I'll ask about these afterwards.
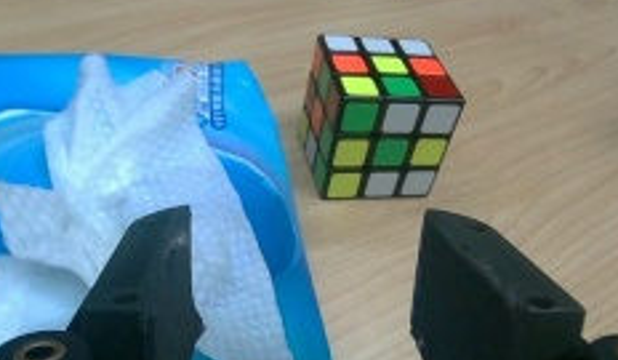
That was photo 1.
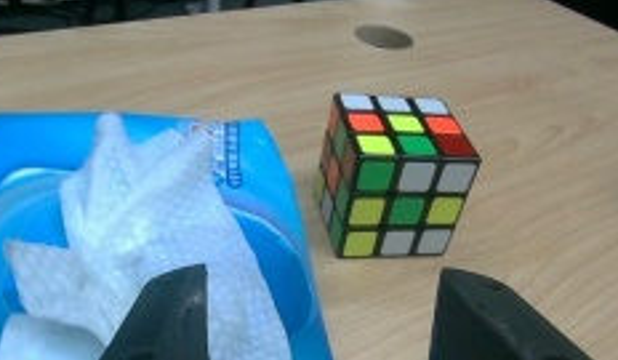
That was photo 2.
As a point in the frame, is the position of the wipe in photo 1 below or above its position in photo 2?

above

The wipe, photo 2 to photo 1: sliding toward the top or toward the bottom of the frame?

toward the top

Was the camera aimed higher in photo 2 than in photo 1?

yes

